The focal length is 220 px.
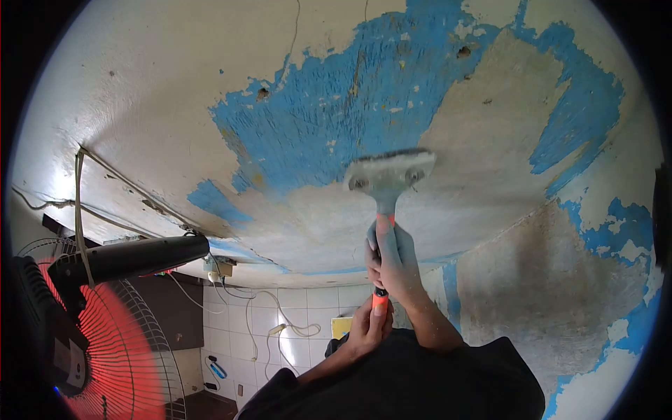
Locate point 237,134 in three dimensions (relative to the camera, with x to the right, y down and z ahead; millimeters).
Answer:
(-97, -77, 173)

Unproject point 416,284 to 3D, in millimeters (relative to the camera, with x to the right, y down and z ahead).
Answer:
(95, 84, 253)

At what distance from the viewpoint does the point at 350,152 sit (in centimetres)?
21.7

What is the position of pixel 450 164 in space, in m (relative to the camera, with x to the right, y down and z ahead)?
(0.138, -0.068, 0.241)

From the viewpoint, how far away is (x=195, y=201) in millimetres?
274

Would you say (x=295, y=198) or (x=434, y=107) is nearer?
(x=434, y=107)

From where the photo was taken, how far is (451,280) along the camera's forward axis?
1066 mm

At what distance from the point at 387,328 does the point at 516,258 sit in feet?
1.606

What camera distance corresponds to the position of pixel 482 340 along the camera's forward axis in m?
0.660

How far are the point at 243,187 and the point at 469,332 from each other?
3.534 ft

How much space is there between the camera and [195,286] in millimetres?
1956

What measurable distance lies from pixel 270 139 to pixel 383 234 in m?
0.157

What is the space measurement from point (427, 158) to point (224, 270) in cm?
68.3

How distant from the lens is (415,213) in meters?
0.386

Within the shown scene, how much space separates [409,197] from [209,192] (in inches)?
11.63

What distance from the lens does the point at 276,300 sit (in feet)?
6.449

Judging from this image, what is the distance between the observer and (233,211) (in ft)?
1.061

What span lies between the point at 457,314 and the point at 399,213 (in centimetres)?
93.5

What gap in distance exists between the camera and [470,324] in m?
0.791

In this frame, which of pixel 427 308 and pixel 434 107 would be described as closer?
pixel 434 107
